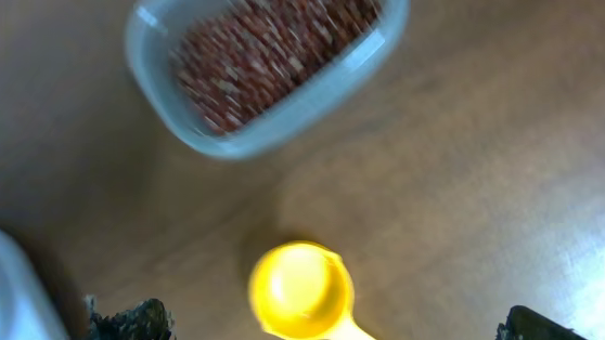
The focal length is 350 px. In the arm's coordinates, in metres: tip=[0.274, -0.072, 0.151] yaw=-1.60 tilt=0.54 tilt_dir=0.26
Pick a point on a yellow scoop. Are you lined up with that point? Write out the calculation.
Yellow scoop: at (301, 288)
Going straight down, the gripper lands at: (377, 259)
Gap right in the image ≈ -0.051 m
Gap up in the image ≈ -0.020 m
Image right, in the arm's axes = (cos(yaw), sin(yaw)) = (cos(-1.60), sin(-1.60)) = (-0.029, -1.000)
Image up, in the arm's axes = (-sin(yaw), cos(yaw)) = (1.000, -0.029)
Move = gap right × image right + gap up × image up = -0.051 × (-0.029, -1.000) + (-0.020) × (1.000, -0.029) = (-0.019, 0.052) m
Goal = tip + move = (0.274, -0.072) + (-0.019, 0.052) = (0.255, -0.020) m
Distance to move = √((-0.019)² + 0.052²) = 0.055 m
Lined up (within 0.02 m)? 0.055 ≥ 0.02, so no
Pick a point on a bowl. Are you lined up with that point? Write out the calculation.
Bowl: at (162, 17)
Going straight down, the gripper lands at: (377, 259)
Gap right in the image ≈ -0.127 m
Gap up in the image ≈ 0.152 m
Image right, in the arm's axes = (cos(yaw), sin(yaw)) = (cos(-1.60), sin(-1.60)) = (-0.029, -1.000)
Image up, in the arm's axes = (-sin(yaw), cos(yaw)) = (1.000, -0.029)
Move = gap right × image right + gap up × image up = -0.127 × (-0.029, -1.000) + 0.152 × (1.000, -0.029) = (0.156, 0.123) m
Goal = tip + move = (0.274, -0.072) + (0.156, 0.123) = (0.430, 0.051) m
Distance to move = √(0.156² + 0.123²) = 0.199 m
Lined up (within 0.02 m)? 0.199 ≥ 0.02, so no
